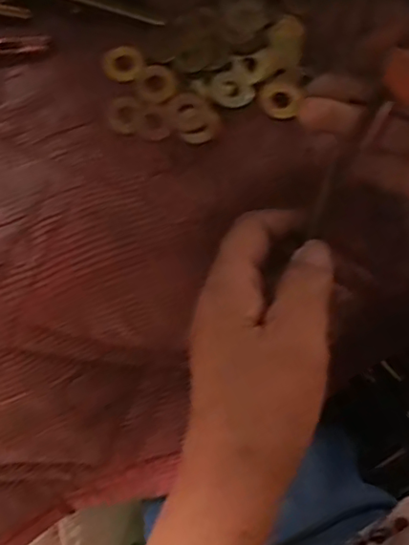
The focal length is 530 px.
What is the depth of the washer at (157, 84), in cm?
30.7
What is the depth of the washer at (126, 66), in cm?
31.1
